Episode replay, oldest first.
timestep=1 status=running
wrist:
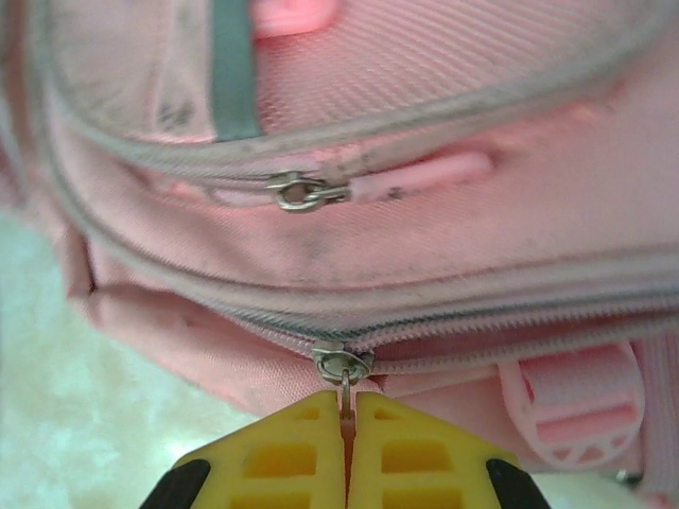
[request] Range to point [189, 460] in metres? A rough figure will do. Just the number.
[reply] 0.06
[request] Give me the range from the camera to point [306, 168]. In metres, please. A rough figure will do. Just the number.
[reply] 0.11
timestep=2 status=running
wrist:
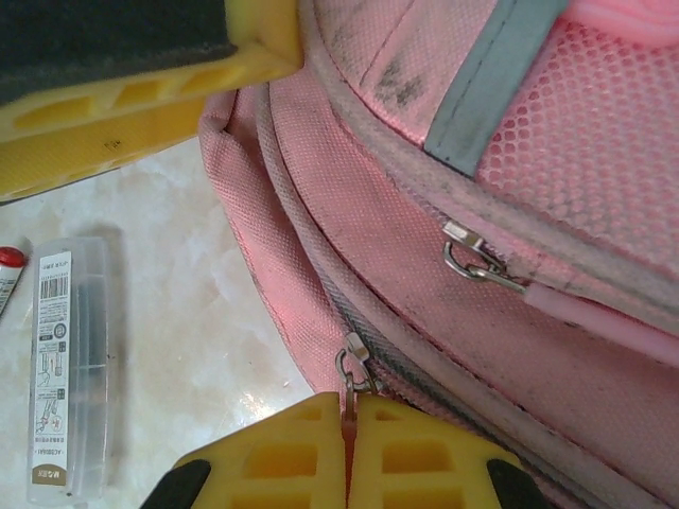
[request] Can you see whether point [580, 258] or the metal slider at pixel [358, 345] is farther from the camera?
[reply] metal slider at pixel [358, 345]
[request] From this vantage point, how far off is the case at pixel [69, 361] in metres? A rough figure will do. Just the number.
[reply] 0.20
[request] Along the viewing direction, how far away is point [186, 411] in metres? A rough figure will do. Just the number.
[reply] 0.19
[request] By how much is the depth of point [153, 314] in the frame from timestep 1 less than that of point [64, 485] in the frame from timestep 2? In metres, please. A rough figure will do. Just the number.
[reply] 0.05
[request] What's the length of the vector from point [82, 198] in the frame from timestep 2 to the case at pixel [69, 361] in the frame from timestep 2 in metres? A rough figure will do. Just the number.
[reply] 0.09
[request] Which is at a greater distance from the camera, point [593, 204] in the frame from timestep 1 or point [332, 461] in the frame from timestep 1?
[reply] point [593, 204] in the frame from timestep 1
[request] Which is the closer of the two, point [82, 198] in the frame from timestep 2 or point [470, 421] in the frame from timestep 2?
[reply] point [470, 421] in the frame from timestep 2
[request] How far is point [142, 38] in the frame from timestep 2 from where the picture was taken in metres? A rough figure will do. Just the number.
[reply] 0.05
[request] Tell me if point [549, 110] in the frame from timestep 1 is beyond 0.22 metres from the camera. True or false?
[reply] false
